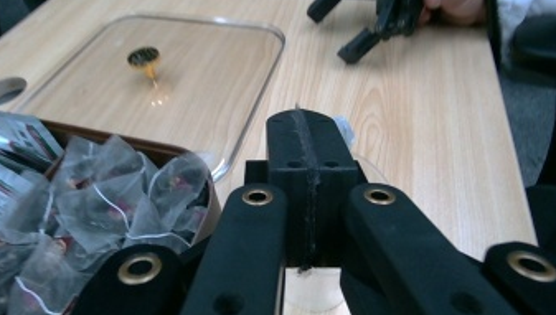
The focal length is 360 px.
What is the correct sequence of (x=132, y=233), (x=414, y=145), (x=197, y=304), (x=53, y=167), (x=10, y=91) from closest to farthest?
(x=197, y=304)
(x=132, y=233)
(x=53, y=167)
(x=414, y=145)
(x=10, y=91)

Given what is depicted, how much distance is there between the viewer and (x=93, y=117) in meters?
0.356

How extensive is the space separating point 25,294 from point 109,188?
0.216 feet

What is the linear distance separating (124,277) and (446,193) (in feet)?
0.890

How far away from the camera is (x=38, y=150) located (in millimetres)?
264

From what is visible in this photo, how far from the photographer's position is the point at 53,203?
0.718ft

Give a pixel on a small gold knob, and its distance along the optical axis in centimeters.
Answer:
(144, 56), 35.9 centimeters

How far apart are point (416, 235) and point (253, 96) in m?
0.309

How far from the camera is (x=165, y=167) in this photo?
22.3 cm

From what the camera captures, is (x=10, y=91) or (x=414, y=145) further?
(x=10, y=91)

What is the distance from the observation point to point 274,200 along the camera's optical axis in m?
0.078

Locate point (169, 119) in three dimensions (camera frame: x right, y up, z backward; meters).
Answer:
(-0.106, 0.037, -0.348)

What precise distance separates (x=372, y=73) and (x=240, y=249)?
346mm

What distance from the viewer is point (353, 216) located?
77 millimetres

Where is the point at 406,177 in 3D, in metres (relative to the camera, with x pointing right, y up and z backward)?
(0.104, -0.016, -0.291)

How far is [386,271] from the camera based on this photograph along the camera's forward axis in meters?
0.062

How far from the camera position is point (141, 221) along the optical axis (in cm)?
19.9

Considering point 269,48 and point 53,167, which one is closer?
point 53,167
